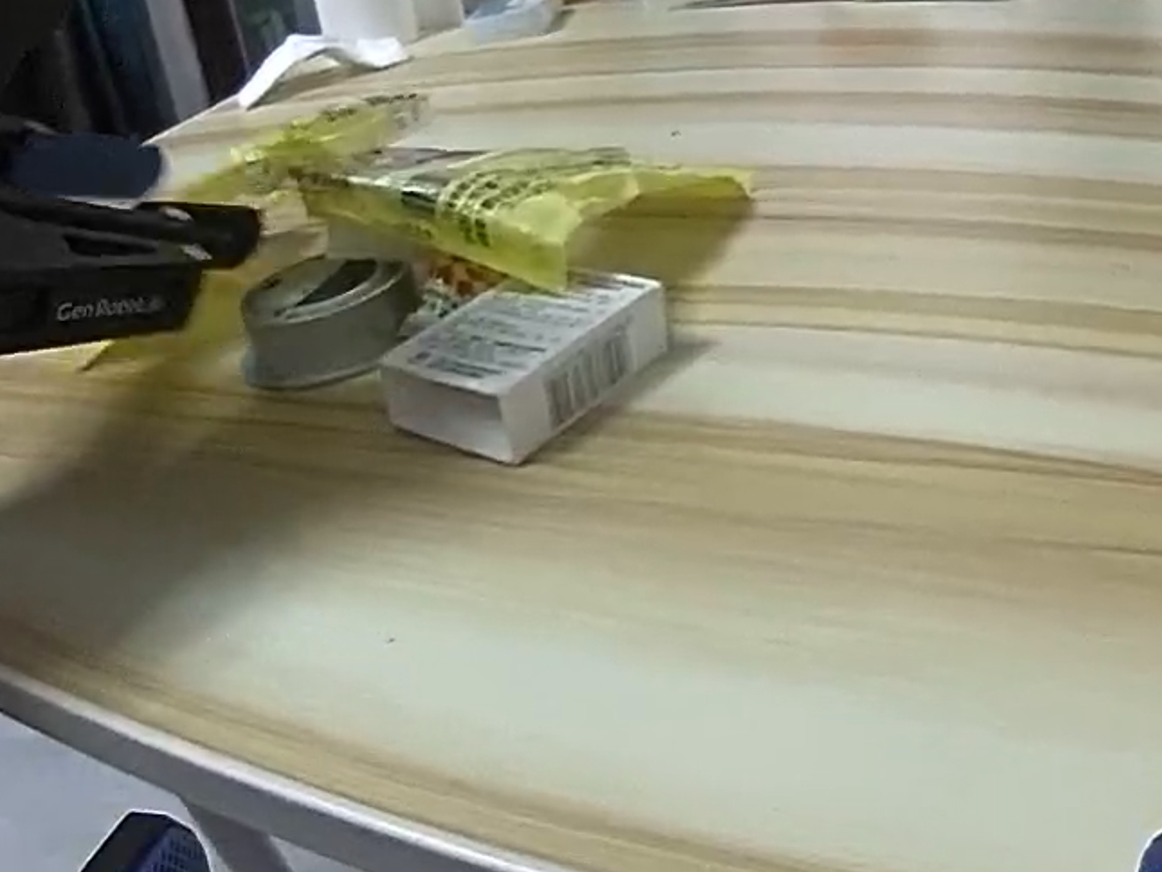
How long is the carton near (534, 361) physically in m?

around 0.062 metres

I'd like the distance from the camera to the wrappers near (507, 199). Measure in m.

around 0.247 metres

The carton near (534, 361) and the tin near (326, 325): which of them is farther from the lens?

the tin

